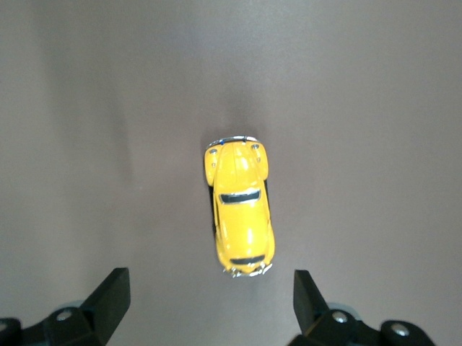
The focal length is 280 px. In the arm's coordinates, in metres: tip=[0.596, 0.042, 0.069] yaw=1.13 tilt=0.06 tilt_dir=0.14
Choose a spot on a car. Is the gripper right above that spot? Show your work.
Car: pixel (240, 214)
Going straight down, the gripper lands at: (215, 241)
Error right in the image ~ 0.018 m
Error up in the image ~ 0.025 m
Image right, in the arm's axes = (cos(yaw), sin(yaw)) = (cos(1.13), sin(1.13)) = (0.427, 0.904)
Image up, in the arm's axes = (-sin(yaw), cos(yaw)) = (-0.904, 0.427)
Move = error right * image right + error up * image up = 0.018 * (0.427, 0.904) + 0.025 * (-0.904, 0.427) = (-0.015, 0.027) m
Goal = tip + move = (0.596, 0.042) + (-0.015, 0.027) = (0.581, 0.069) m
Distance to move = sqrt((-0.015)**2 + 0.027**2) = 0.031 m
Lined up (within 0.02 m)? 0.031 >= 0.02, so no
